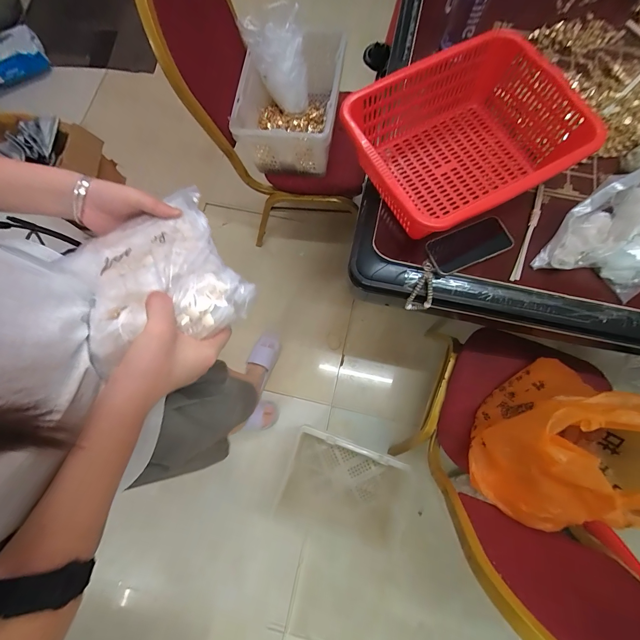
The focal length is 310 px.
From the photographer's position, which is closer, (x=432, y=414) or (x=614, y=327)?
(x=614, y=327)

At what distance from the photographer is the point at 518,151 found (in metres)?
0.649

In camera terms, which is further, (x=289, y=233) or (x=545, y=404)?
(x=289, y=233)

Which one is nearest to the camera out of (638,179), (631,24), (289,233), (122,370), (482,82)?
(122,370)

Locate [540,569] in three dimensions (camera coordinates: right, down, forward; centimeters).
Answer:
(47.9, 54.3, 68.0)

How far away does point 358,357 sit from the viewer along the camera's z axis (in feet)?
4.473

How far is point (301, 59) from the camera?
95.2 centimetres

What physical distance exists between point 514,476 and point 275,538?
93.9 centimetres

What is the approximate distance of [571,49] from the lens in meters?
0.720

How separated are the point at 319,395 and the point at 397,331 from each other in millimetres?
420

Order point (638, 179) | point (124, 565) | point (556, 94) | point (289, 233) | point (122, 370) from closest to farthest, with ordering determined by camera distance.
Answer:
point (122, 370) < point (638, 179) < point (556, 94) < point (124, 565) < point (289, 233)

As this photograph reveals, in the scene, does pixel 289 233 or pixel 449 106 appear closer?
pixel 449 106

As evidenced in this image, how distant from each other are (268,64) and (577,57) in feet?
2.665

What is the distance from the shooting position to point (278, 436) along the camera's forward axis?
1.299 meters

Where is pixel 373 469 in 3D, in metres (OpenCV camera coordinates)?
(0.191, 0.533, 1.115)

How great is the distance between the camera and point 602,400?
0.643 meters

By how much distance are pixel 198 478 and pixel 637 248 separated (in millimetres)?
1475

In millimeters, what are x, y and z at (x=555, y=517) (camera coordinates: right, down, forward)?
(472, 397, 627)

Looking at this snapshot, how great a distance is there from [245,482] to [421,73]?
1.390 meters

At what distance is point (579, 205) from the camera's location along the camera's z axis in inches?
21.66

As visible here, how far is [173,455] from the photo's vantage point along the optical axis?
1.468 ft

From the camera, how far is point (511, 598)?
1.446 feet

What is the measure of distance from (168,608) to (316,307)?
4.602 feet
